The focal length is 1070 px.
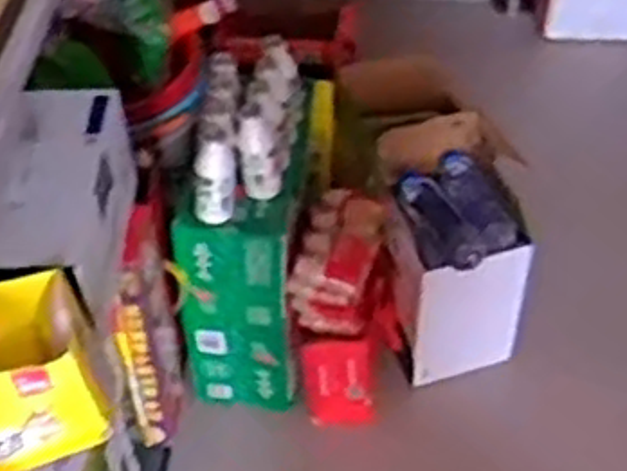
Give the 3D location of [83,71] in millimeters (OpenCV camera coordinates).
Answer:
(-321, -229, 1489)

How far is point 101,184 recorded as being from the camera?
1127mm

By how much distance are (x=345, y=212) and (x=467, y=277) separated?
0.713ft

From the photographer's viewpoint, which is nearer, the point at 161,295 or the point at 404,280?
the point at 161,295

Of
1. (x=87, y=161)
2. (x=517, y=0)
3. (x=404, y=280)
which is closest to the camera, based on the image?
(x=87, y=161)

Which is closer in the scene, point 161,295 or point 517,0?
point 161,295

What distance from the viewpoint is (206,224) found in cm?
141.2

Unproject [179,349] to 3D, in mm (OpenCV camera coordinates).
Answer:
(-195, 165, 1557)

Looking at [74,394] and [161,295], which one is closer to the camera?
[74,394]

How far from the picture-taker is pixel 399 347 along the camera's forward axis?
5.461ft

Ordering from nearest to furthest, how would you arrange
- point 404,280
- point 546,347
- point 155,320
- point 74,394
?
point 74,394 < point 155,320 < point 404,280 < point 546,347

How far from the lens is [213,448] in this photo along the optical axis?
1695mm

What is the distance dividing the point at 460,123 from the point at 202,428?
62.3 cm

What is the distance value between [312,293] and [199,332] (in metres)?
0.194

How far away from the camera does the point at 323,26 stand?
182.7 cm

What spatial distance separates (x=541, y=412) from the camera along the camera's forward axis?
2.041 meters

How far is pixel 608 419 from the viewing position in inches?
83.91

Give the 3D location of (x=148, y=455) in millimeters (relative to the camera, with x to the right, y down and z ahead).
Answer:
(-223, 298, 1451)

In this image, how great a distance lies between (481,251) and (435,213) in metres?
0.092

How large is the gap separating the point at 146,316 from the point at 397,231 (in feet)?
1.299

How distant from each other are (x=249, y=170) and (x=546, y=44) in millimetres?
1432

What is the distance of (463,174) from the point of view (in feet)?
5.377

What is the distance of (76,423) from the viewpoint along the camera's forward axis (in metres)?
1.001
